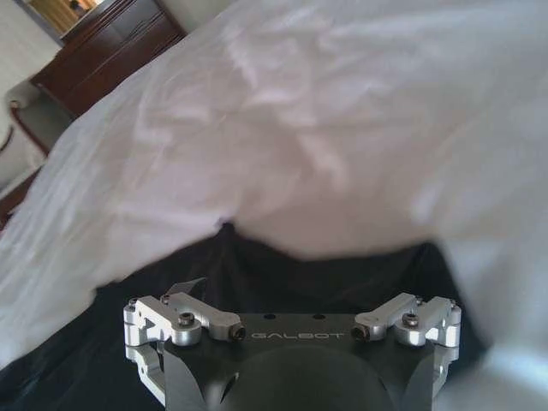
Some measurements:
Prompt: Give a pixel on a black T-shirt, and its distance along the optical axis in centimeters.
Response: [283, 275], 25.4 cm

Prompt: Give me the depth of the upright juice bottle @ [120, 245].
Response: I can't find the upright juice bottle in this picture.

